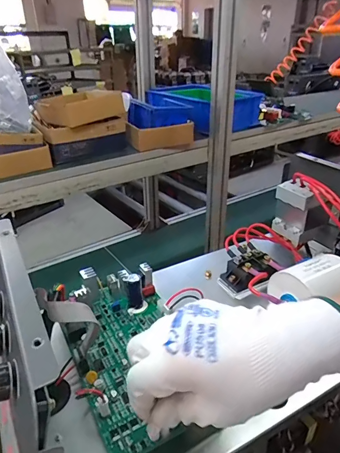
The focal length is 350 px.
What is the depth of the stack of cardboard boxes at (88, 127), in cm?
74.5
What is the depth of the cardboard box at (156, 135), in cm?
78.9
